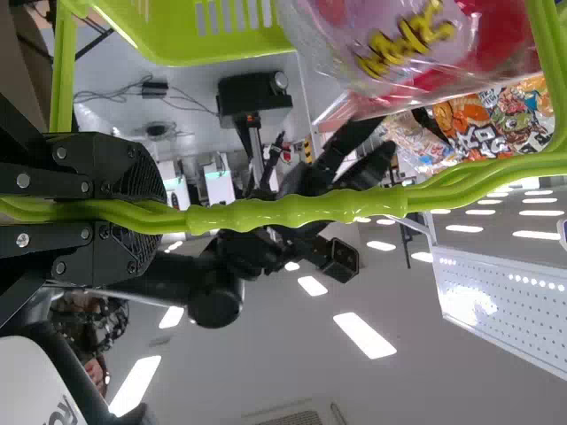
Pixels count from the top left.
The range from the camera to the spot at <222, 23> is 35cm.
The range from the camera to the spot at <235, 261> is 47cm.
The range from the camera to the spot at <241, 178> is 618cm.
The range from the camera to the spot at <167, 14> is 33cm.
